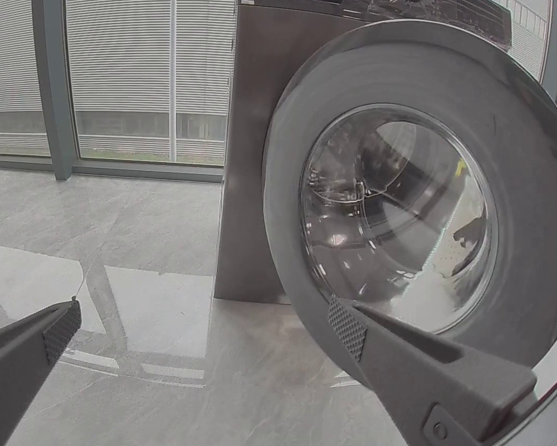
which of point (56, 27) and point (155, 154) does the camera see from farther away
point (155, 154)
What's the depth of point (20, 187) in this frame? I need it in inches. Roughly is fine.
35 inches
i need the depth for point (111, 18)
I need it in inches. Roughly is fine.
30 inches
